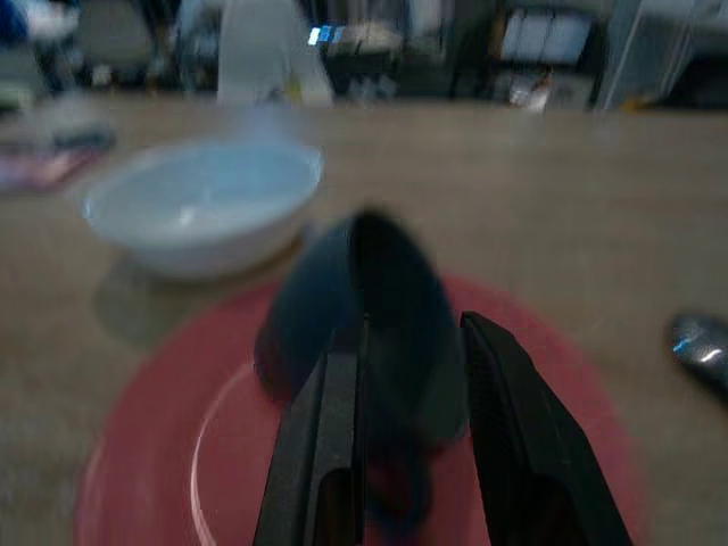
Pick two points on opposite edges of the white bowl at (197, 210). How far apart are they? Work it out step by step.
Actual span ~ 13.8 cm
Edge pixels: (84, 210), (303, 210)
Span in the image = 303 - 84 = 219 px
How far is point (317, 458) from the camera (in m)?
0.07
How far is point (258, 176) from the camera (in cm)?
37.5
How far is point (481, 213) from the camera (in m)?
0.36
